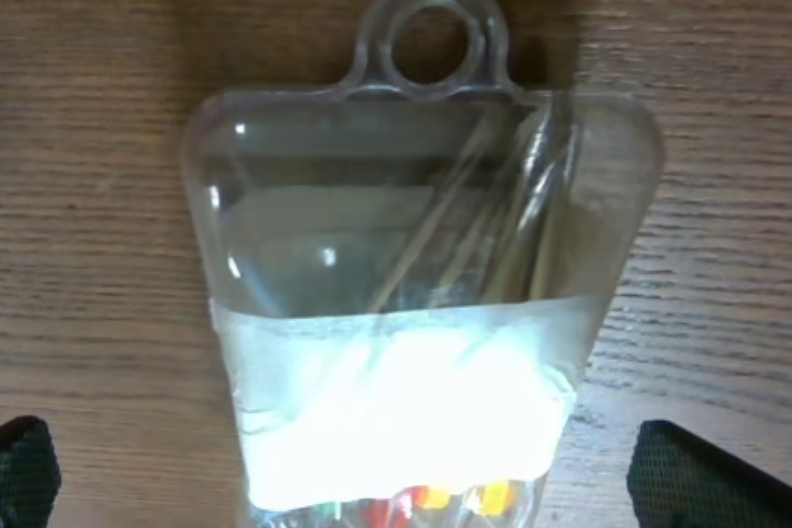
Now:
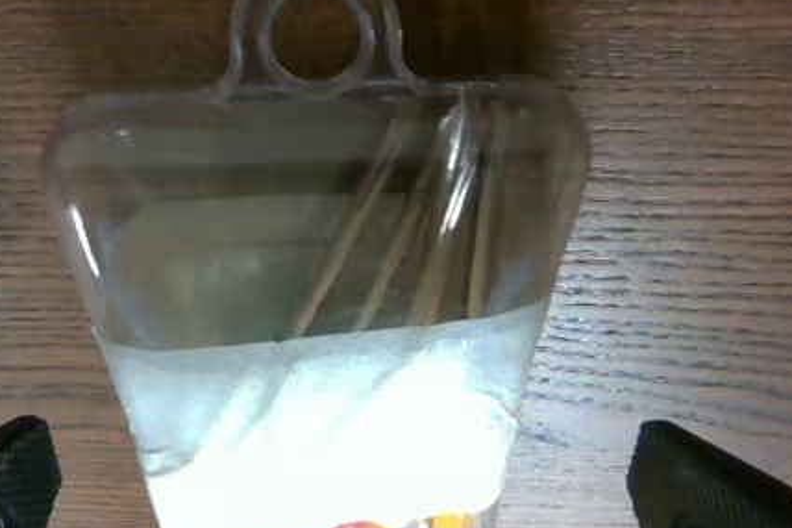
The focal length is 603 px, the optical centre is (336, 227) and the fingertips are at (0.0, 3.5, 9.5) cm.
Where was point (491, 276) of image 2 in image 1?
[555, 264]
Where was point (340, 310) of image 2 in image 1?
[414, 290]
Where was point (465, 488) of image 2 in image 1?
[520, 455]
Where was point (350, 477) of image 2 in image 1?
[424, 441]
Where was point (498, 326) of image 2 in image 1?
[574, 307]
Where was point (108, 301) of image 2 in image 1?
[229, 273]
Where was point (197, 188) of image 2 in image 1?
[292, 176]
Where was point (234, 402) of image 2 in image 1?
[337, 368]
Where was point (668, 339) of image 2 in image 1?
[706, 330]
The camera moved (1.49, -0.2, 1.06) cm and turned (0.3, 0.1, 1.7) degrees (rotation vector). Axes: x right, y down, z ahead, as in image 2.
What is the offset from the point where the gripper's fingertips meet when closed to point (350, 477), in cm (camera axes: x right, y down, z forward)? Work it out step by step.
In image 1: (424, 441)
Lens distortion: small
Corrected for the turn = (424, 441) rotated by (-0.3, -0.1, -1.7) degrees = (429, 442)
Disparity in x = 429 - 350 = 79 px
Pixels from centre = 429 - 336 = 93 px
Depth = (focal length * move right - pixels from centre * move ahead) / disparity = (603 * 1.49 - 93 * 1.06) / 79 = (898.47 - 98.58) / 79 = 799.89 / 79 = 10.1 cm
Right of the camera = (x - centre x) * depth / focal length = (350 - 336) * 10.1 / 603 = 0.2 cm
Down from the camera = (y - centre y) * depth / focal length = (477 - 227) * 10.1 / 603 = 4.2 cm
Offset = (right, down, depth) - fingertips = (0.2, 4.2, 10.1) - (0.0, 3.5, 9.5) = (0.2, 0.7, 0.6) cm
Between the fingers? yes
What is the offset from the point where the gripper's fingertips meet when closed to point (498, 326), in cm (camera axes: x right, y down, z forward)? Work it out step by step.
In image 1: (574, 307)
Lens distortion: small
Corrected for the turn = (574, 307) rotated by (-0.3, -0.1, -1.7) degrees = (575, 303)
Disparity in x = 575 - 498 = 77 px
Pixels from centre = 575 - 336 = 239 px
Depth = (focal length * move right - pixels from centre * move ahead) / disparity = (603 * 1.49 - 239 * 1.06) / 77 = (898.47 - 253.34) / 77 = 645.13 / 77 = 8.4 cm
Right of the camera = (x - centre x) * depth / focal length = (498 - 336) * 8.4 / 603 = 2.3 cm
Down from the camera = (y - centre y) * depth / focal length = (326 - 227) * 8.4 / 603 = 1.4 cm
Offset = (right, down, depth) - fingertips = (2.3, 1.4, 8.4) - (0.0, 3.5, 9.5) = (2.3, -2.1, -1.1) cm
Between the fingers? no
